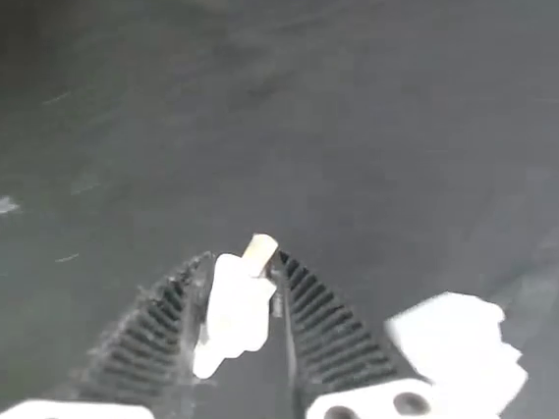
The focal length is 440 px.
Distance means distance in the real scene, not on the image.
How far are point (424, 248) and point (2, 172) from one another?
223mm

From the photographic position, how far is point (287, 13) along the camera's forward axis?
197 millimetres

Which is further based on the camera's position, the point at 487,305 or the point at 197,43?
the point at 487,305

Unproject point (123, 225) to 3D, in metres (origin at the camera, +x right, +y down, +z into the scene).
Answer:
(-0.071, 0.007, 0.202)

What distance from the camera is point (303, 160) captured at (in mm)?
223

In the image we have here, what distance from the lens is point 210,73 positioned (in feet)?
0.634

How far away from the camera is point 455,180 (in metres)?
0.262

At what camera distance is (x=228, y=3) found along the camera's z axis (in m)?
0.186

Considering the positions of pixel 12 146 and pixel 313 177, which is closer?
pixel 12 146

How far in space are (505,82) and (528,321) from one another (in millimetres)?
179

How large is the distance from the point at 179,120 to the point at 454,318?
0.733 ft

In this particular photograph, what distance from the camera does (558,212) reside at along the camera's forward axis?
301 millimetres

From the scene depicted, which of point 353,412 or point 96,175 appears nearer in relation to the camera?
point 353,412

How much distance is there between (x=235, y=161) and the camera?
8.29 inches

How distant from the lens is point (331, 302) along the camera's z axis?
105mm

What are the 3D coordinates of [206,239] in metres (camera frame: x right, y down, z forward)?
(-0.036, 0.015, 0.219)

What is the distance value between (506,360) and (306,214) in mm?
216
